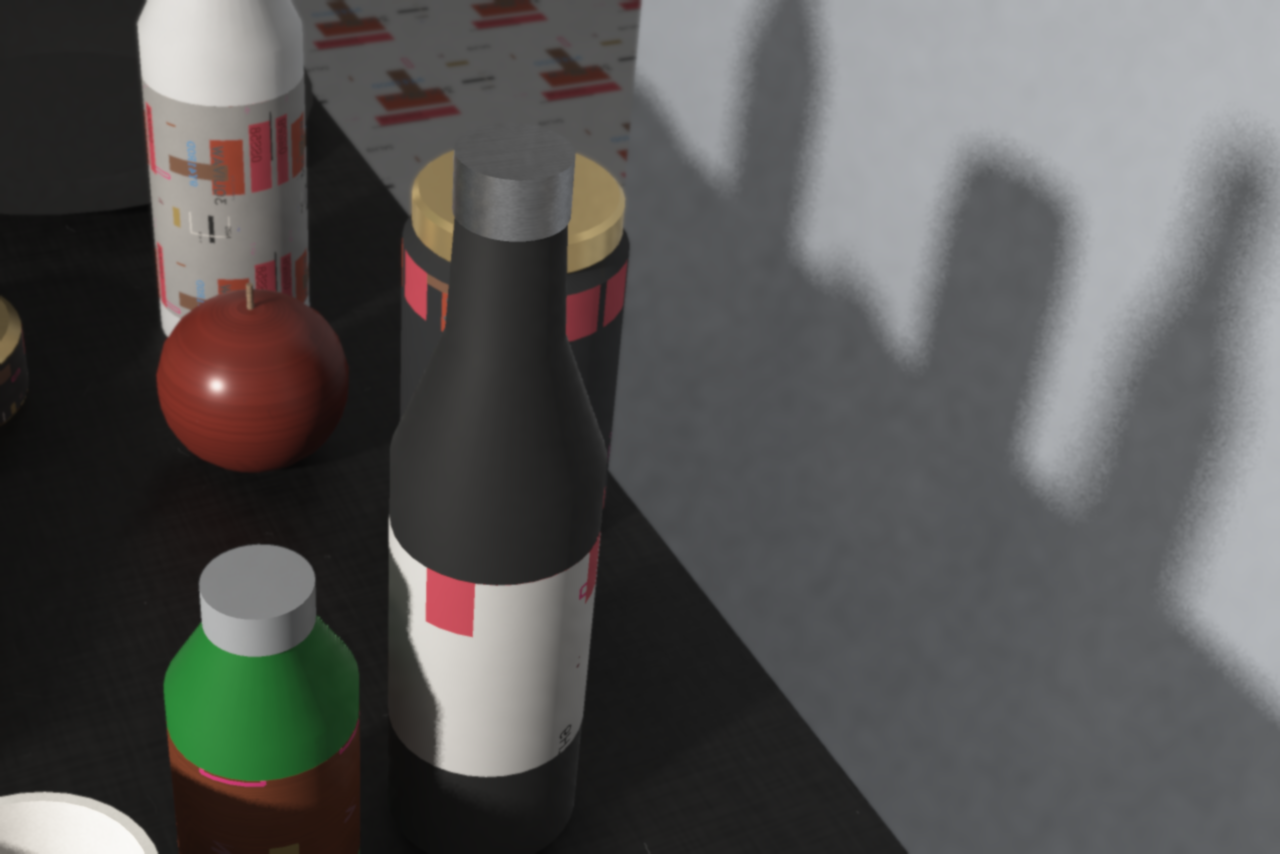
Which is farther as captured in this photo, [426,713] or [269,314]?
[269,314]

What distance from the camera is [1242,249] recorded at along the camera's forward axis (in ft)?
2.680

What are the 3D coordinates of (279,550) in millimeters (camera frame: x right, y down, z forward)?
(-97, 33, 489)

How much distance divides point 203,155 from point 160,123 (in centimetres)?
2.1

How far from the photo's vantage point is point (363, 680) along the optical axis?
0.618 meters

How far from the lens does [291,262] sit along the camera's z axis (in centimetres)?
75.4

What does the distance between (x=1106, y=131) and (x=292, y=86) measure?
401 mm

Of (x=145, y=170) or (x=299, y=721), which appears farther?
(x=145, y=170)

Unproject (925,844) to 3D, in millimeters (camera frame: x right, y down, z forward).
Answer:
(186, 272, 1176)

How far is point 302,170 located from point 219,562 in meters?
0.295

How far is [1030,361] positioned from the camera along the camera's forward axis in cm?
97.1

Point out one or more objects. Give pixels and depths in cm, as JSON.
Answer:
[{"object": "bottle", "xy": [263, 715], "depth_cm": 47.8}]

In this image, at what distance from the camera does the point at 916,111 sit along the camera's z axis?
101.5 cm

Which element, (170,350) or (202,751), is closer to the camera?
(202,751)

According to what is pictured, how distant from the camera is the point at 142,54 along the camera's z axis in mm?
699

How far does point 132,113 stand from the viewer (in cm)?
92.4

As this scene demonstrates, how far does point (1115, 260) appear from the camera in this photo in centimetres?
89.4

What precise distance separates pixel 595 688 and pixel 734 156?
2.126 ft
